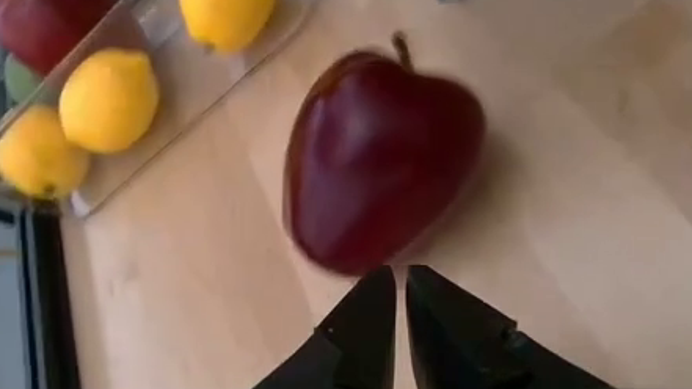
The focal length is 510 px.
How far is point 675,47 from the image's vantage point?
18.2 cm

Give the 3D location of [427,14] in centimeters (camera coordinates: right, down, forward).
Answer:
(4.0, -8.7, 24.7)

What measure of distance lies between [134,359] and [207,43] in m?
0.178

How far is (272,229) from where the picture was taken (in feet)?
0.840

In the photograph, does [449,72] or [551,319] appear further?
[449,72]

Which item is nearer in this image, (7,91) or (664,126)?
(664,126)

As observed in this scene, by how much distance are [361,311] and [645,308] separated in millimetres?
129

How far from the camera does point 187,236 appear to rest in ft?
0.945

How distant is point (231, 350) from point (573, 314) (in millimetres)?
157

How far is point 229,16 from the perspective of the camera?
0.896ft

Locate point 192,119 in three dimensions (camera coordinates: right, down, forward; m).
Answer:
(-0.095, -0.046, 0.318)

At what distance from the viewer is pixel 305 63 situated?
281 millimetres

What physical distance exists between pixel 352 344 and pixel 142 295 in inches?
10.09

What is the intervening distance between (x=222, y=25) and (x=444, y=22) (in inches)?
4.66

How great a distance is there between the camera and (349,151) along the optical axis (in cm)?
16.7

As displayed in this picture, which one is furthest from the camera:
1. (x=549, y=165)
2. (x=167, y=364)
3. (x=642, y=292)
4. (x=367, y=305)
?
(x=167, y=364)

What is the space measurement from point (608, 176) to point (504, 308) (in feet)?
0.199

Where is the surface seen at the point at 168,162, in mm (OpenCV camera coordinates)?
(-109, -20, 317)

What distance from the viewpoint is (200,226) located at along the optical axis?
0.934 ft

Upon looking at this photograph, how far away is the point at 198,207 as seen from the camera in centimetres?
29.0

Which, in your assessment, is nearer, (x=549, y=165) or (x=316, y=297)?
(x=549, y=165)

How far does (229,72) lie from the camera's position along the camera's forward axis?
310 millimetres

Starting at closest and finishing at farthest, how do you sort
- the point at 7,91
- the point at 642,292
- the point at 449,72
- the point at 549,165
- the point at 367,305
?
the point at 367,305, the point at 642,292, the point at 549,165, the point at 449,72, the point at 7,91
